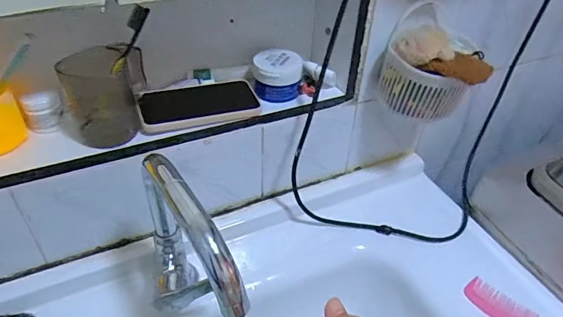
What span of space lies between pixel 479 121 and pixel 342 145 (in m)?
0.291

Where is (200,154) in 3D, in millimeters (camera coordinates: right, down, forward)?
(-105, -5, 548)

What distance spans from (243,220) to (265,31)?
0.283m

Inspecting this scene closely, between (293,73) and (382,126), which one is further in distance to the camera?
(382,126)

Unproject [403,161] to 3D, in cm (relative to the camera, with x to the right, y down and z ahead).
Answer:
(21.0, 0.6, 73.0)

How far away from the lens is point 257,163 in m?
0.607

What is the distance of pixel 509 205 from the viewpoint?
60.5 cm

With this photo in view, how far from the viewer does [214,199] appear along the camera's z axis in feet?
1.971

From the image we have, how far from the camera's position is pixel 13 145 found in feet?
1.581

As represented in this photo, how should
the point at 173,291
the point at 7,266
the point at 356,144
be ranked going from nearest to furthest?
the point at 173,291
the point at 7,266
the point at 356,144

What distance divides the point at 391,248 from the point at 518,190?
19.3cm

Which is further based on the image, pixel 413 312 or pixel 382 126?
pixel 382 126

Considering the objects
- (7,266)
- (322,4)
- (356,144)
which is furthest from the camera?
(356,144)

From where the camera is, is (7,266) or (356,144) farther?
(356,144)

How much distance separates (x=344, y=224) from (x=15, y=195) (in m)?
0.428

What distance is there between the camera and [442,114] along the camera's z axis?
0.581m

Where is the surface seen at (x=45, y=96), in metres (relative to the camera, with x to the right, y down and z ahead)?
(-0.278, -0.073, 0.500)

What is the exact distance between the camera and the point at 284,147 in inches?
24.11

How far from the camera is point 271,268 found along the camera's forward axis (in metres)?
0.626

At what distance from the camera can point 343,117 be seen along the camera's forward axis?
2.053ft

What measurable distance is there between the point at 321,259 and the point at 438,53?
0.329m

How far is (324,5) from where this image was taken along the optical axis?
0.609 metres

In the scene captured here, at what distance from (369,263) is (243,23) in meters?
0.396
